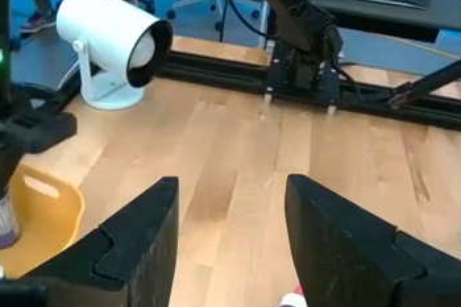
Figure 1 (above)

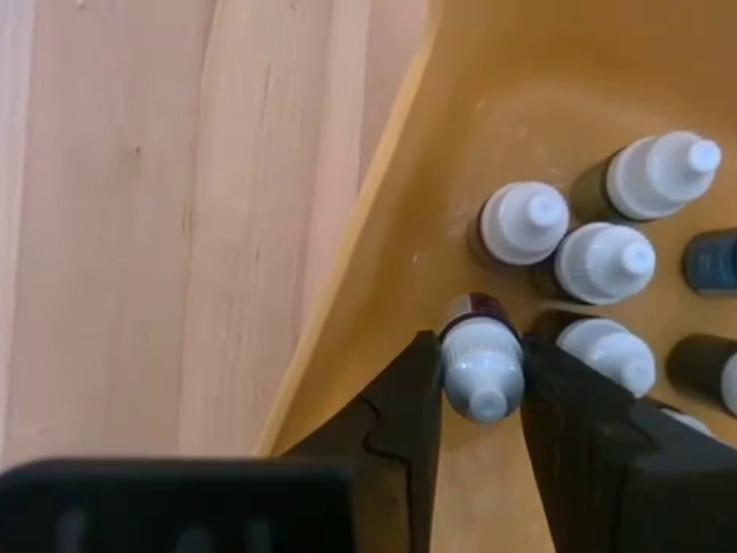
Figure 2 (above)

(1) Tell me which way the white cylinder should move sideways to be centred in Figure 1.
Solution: Right
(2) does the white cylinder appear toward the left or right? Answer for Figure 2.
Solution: Right
